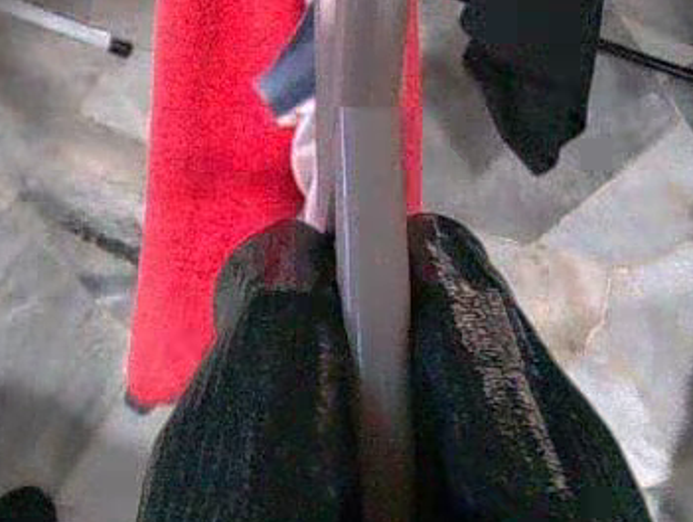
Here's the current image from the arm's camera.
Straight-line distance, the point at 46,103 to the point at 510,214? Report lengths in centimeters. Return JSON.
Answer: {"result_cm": 60.7}
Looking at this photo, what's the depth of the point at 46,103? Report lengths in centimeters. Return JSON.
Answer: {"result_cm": 100.8}
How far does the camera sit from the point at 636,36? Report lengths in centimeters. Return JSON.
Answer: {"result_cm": 111.7}
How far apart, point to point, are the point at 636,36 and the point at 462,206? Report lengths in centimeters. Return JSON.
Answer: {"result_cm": 39.6}
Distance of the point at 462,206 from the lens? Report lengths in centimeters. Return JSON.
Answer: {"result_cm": 96.3}
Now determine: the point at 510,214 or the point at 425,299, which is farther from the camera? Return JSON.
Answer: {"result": "point at 510,214"}
